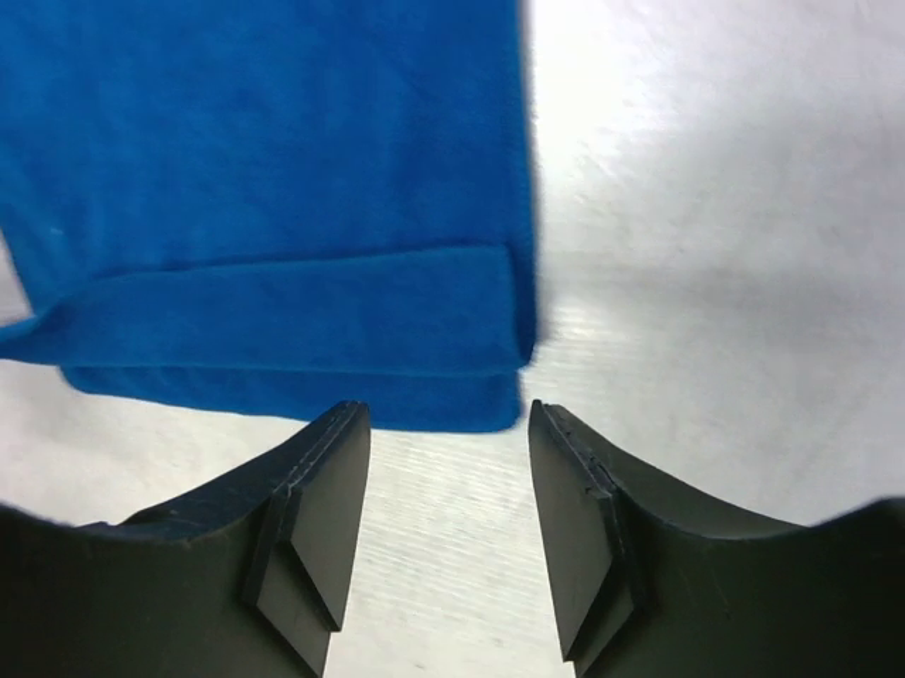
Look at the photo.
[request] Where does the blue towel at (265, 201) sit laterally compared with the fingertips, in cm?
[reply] 7.7 cm left
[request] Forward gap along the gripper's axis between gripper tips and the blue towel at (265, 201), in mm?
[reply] Roughly 118 mm
